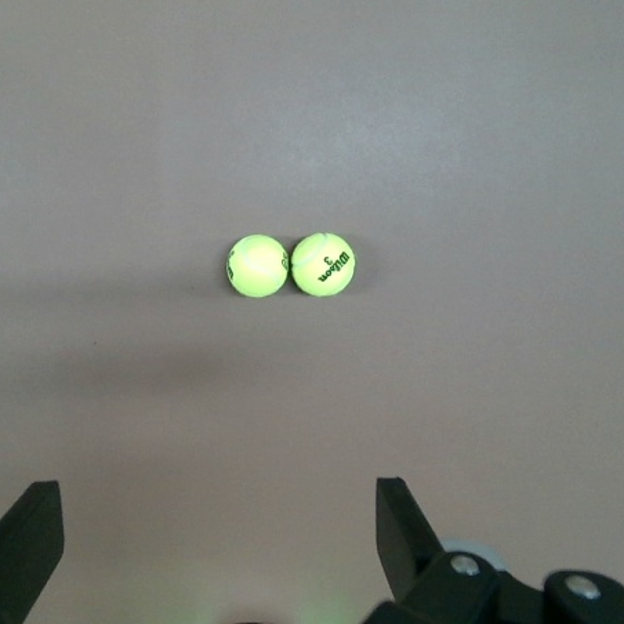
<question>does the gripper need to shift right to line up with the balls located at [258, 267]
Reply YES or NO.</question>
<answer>YES</answer>
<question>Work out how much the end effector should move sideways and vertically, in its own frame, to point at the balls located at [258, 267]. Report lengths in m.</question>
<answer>right 0.019 metres, up 0.042 metres</answer>
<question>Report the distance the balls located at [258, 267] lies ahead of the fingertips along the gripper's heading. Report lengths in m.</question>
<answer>0.401 metres</answer>
